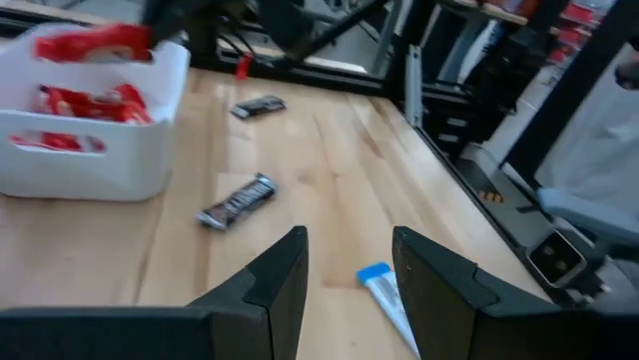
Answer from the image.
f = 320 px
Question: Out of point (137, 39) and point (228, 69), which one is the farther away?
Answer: The farther one is point (228, 69).

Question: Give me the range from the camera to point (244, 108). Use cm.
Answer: Approximately 44.6 centimeters.

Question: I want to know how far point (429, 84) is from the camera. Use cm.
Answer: Roughly 71.7 centimeters.

